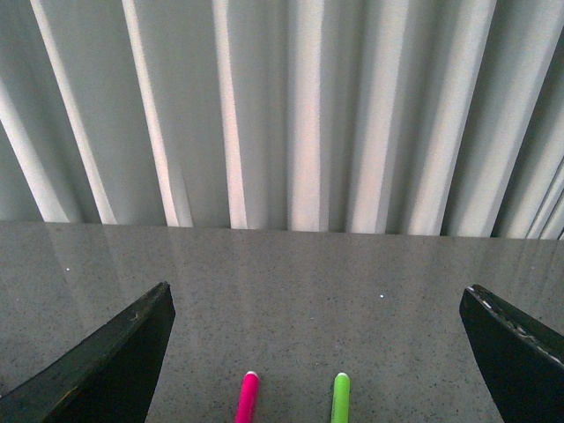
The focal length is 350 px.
1. What's the range from the camera to the point at (330, 113)?
21.5 inches
2. Find the distance between the point at (344, 303) and the camera.
19.3 inches
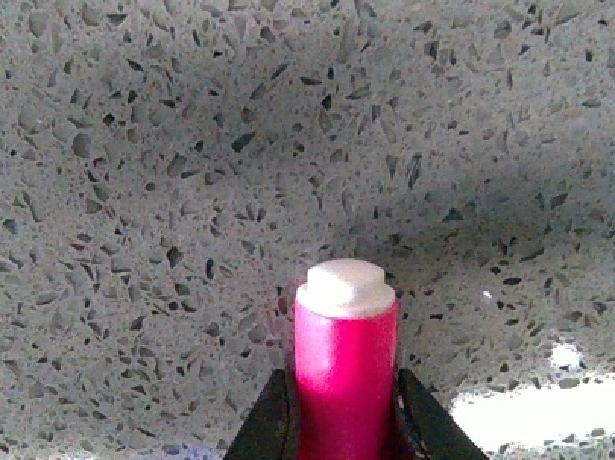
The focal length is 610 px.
3. What's the range from the camera to the point at (322, 52)?
3.6 inches
4. Find the distance between the point at (143, 226) and the camera.
3.7 inches
